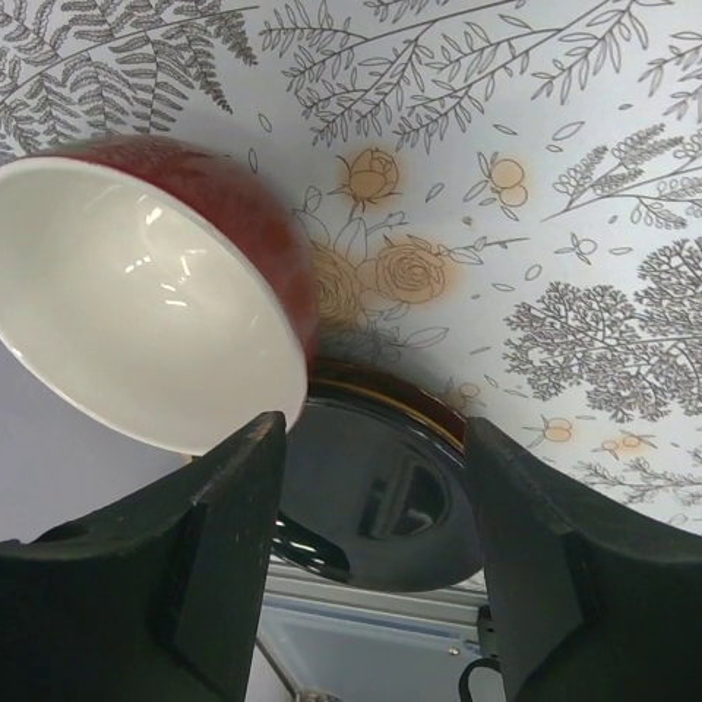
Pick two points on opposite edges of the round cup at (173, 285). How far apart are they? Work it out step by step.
Actual span: about 11.1 cm
Opposite edges: (2, 342), (305, 242)
Span in the image = sqrt((305 - 2)^2 + (342 - 242)^2) = 319 px
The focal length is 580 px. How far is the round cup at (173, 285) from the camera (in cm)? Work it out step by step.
Distance from the camera = focal length * actual span / span in the image = 580 * 11.1 / 319 = 20.2 cm
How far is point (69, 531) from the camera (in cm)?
7.3
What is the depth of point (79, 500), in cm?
31.5
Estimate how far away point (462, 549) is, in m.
0.27
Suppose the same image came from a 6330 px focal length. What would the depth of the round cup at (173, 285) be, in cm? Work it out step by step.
Distance from the camera = focal length * actual span / span in the image = 6330 * 11.1 / 319 = 220.3 cm
